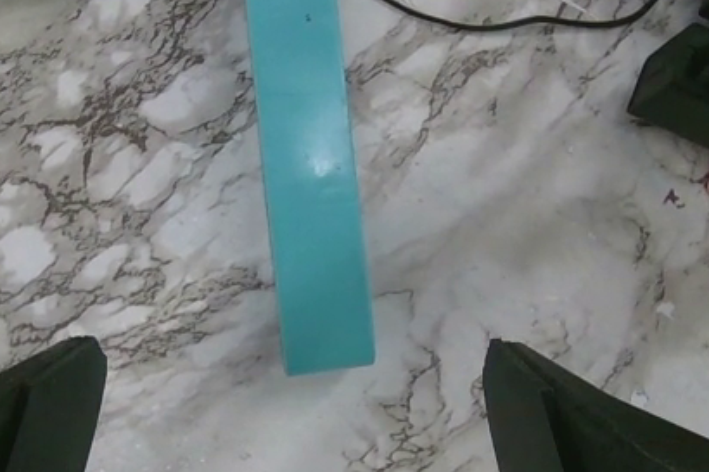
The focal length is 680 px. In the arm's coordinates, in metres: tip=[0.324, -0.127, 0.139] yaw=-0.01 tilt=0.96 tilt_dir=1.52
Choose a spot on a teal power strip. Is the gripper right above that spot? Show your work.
Teal power strip: at (322, 282)
Where the gripper would land: (289, 349)
Offset right in the image ≈ 0.011 m
Offset up in the image ≈ 0.022 m
Image right, in the arm's axes = (cos(yaw), sin(yaw)) = (cos(-0.01), sin(-0.01)) = (1.000, -0.010)
Image up, in the arm's axes = (-sin(yaw), cos(yaw)) = (0.010, 1.000)
Move = offset right × image right + offset up × image up = 0.011 × (1.000, -0.010) + 0.022 × (0.010, 1.000) = (0.011, 0.022) m
Goal = tip + move = (0.324, -0.127) + (0.011, 0.022) = (0.335, -0.105) m
Distance to move = √(0.011² + 0.022²) = 0.025 m
Lined up (within 0.02 m)? 0.025 ≥ 0.02, so no
